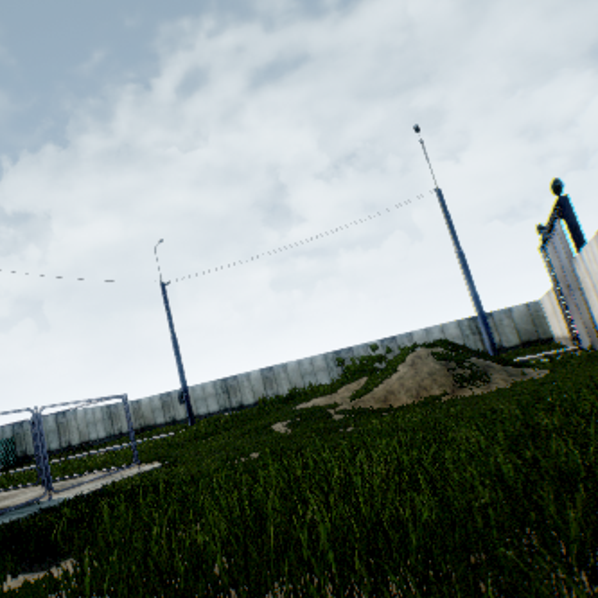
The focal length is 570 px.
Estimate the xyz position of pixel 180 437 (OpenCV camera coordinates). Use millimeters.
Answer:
(-4546, 5129, 21140)

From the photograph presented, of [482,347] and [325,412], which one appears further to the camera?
[482,347]

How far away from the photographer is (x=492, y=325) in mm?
47442

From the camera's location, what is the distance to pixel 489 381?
61.9 feet

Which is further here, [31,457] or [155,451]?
[31,457]

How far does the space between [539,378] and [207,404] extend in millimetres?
39834

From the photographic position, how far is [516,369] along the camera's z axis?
2002cm

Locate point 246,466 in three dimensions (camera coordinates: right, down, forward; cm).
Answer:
(-110, 319, 1118)

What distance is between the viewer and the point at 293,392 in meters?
21.8

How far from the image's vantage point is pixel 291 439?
14613 millimetres

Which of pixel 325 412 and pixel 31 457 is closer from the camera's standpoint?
pixel 325 412

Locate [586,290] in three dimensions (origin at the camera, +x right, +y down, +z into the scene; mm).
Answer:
(10230, -401, 23596)

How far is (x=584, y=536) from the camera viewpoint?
4.54m

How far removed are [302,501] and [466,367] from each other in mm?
14391

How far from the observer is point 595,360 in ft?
64.8

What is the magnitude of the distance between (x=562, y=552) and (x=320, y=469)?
372 cm

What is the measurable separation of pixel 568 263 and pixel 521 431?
69.2ft

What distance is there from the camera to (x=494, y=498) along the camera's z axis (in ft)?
17.3

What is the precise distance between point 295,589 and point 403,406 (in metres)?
15.2

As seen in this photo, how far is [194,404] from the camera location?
54491 millimetres

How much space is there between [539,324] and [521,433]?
42167 millimetres
